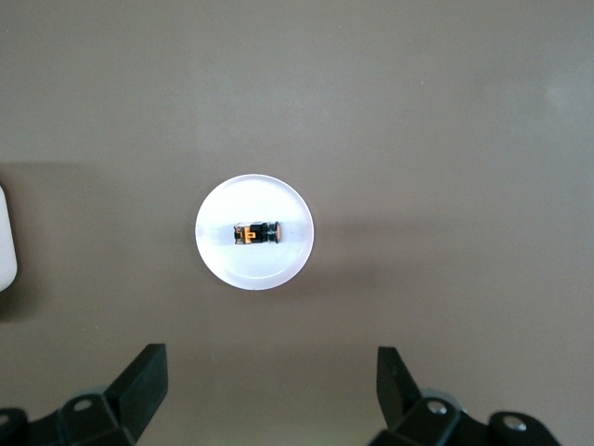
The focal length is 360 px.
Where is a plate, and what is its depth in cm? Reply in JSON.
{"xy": [248, 199], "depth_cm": 57.0}
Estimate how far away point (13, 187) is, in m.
0.562
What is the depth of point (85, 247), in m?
0.581
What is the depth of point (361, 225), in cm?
58.2
